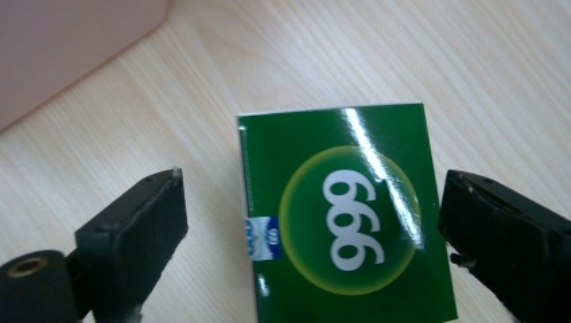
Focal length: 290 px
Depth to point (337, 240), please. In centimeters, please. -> Looks like 10.7 centimeters.
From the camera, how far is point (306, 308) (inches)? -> Around 4.1 inches.
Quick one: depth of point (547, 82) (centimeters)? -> I'd say 21.6 centimeters.
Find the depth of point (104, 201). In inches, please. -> About 6.6 inches.
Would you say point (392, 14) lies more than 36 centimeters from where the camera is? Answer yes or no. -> No
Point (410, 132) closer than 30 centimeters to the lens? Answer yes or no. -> Yes
